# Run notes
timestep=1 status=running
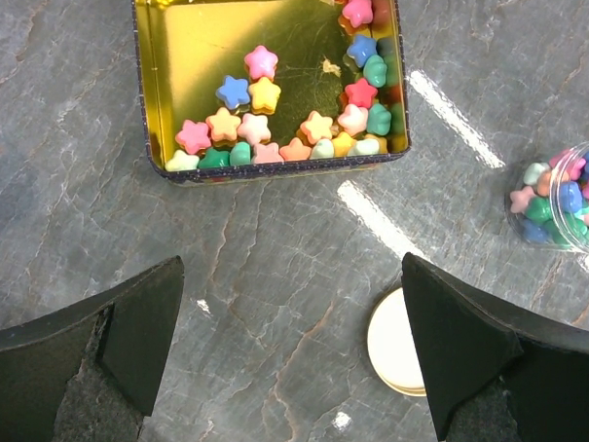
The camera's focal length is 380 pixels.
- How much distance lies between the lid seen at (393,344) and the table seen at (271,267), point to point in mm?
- 113 mm
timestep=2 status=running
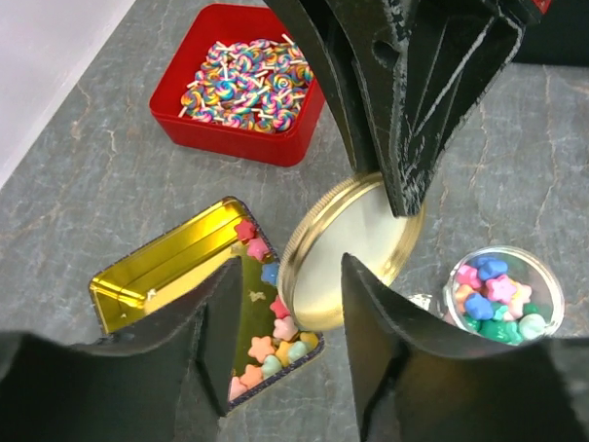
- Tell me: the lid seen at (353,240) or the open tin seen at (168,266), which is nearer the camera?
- The lid
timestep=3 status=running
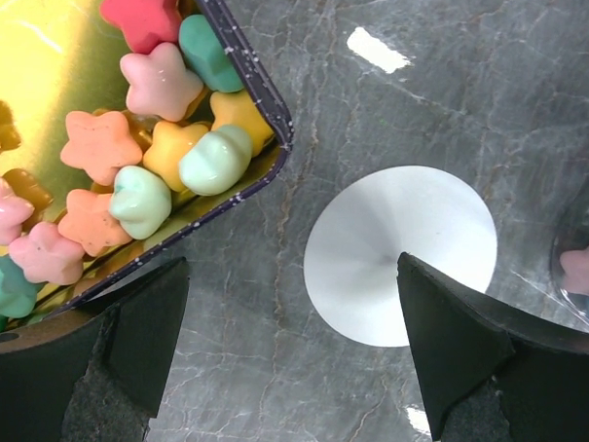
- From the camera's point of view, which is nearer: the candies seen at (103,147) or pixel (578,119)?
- The candies seen at (103,147)
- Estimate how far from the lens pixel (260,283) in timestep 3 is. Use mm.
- 157 mm
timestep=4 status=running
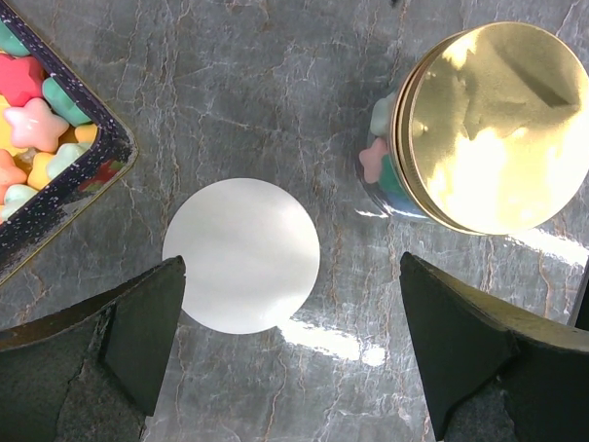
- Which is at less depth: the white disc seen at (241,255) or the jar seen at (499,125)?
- The jar
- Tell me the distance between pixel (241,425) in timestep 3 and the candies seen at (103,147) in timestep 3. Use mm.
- 140 mm
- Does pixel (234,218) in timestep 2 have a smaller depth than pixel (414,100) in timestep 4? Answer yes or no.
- No
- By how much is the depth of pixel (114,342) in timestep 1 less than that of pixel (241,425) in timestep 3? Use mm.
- 87 mm
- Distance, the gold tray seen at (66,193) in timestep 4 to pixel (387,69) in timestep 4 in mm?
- 170 mm
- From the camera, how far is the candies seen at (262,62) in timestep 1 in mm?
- 276 mm
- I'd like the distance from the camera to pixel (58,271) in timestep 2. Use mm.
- 438 mm
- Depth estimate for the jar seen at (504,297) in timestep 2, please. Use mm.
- 306 mm
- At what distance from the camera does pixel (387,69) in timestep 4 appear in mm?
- 210 mm
